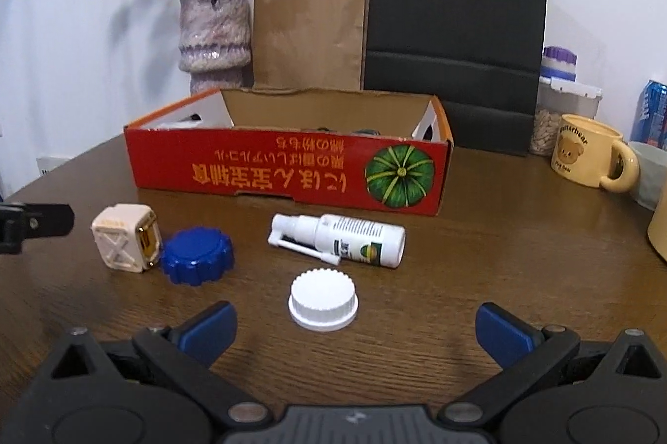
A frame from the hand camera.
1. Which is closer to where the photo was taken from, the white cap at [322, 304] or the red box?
white cap
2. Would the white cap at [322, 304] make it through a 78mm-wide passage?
yep
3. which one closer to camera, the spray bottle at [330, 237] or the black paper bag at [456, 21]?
spray bottle
